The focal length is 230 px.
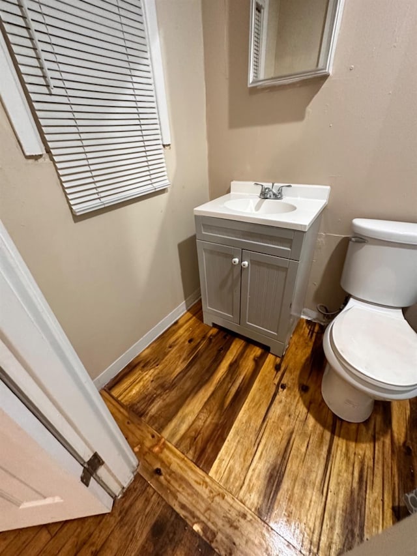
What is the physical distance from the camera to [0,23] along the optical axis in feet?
2.13

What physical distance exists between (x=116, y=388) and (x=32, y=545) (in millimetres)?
591

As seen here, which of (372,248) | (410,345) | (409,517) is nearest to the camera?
(409,517)

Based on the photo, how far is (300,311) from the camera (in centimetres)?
151

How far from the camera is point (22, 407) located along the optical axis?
473mm

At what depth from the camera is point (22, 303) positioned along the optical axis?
418 mm

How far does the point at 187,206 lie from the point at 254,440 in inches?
53.7

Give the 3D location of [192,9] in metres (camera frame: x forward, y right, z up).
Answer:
(1.15, -0.08, 1.37)

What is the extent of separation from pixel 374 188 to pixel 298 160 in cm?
42

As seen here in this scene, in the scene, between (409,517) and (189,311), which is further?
(189,311)

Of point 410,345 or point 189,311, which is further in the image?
point 189,311

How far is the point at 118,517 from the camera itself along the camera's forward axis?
2.75ft

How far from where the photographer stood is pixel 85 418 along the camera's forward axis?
626 millimetres

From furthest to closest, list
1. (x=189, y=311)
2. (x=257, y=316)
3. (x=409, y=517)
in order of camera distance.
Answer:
(x=189, y=311) > (x=257, y=316) > (x=409, y=517)

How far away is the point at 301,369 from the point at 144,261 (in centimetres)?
112

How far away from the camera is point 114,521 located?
83cm

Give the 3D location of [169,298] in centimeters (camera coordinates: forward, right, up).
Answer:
(161, -28, -15)

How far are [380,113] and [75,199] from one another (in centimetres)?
137

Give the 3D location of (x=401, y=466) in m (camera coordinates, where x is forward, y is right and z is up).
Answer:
(0.92, 0.79, -0.77)

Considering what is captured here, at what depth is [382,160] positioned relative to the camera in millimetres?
1067

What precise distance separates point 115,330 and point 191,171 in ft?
3.57

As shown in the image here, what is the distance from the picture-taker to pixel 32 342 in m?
0.44

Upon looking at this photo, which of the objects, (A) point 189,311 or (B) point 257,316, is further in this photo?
(A) point 189,311
